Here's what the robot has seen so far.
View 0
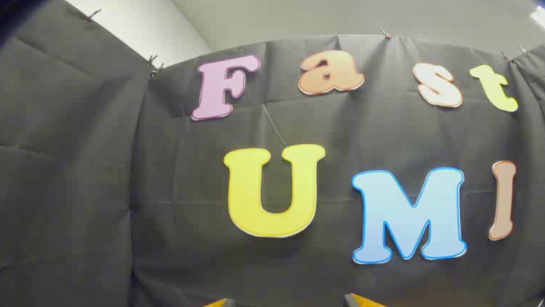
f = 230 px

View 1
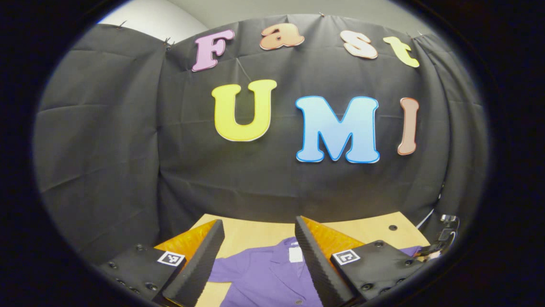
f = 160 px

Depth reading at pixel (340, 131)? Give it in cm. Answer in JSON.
{"value_cm": 64.5}

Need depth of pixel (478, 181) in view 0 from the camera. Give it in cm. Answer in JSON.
{"value_cm": 60.3}

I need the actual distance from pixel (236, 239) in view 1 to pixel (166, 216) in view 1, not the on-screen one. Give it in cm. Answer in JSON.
{"value_cm": 76.7}

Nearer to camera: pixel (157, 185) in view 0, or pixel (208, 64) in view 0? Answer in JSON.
{"value": "pixel (157, 185) in view 0"}

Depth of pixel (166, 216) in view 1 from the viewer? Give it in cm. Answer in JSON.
{"value_cm": 91.1}

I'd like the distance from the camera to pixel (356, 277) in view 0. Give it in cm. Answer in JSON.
{"value_cm": 58.4}

